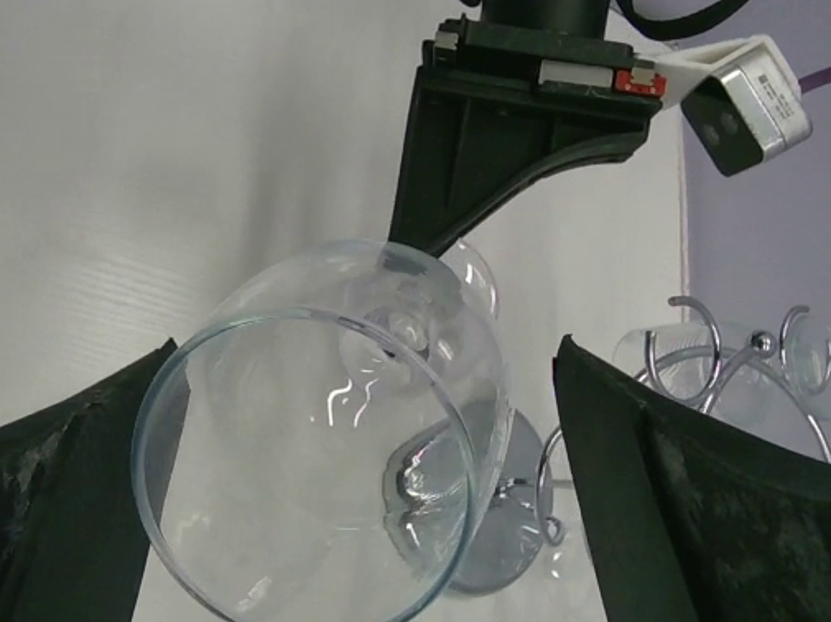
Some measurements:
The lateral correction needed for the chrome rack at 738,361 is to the right.
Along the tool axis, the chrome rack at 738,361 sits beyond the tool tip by 7.0 cm.
